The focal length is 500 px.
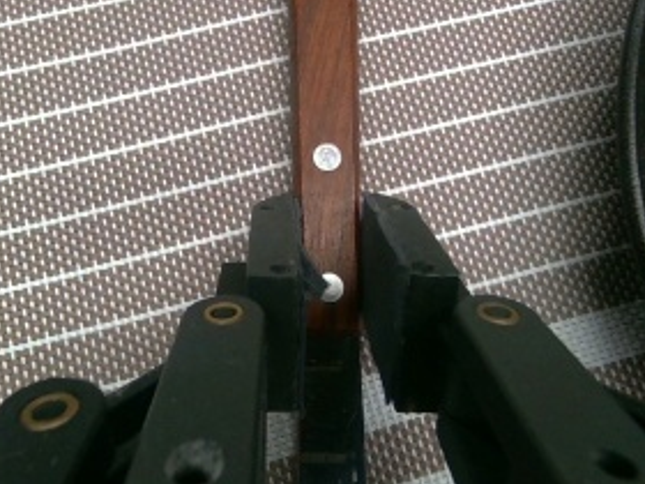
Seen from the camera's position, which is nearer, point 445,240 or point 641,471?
point 641,471

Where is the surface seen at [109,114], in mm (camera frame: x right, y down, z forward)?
(-50, -30, 112)

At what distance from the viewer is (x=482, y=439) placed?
69mm

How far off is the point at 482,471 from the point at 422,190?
0.209 ft

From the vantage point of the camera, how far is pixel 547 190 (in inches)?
4.69

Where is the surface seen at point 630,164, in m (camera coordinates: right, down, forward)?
(0.056, -0.014, 0.096)

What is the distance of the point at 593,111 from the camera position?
12.4cm

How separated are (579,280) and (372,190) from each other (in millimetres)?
50

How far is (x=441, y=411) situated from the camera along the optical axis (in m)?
0.081

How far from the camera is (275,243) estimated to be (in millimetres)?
81

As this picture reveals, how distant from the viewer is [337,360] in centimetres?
9.1

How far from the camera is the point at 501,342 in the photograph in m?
0.068

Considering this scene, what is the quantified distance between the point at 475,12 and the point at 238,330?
4.06 inches

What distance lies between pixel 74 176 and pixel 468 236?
90 millimetres

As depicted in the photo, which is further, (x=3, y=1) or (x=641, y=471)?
(x=3, y=1)

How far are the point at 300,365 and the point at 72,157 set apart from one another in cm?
7.2

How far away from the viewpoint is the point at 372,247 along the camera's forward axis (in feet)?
0.295

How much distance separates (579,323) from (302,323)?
0.220ft

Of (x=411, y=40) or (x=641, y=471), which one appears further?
(x=411, y=40)

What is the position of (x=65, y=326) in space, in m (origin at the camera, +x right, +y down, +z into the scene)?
(-0.055, 0.018, 0.103)

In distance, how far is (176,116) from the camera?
0.372 feet
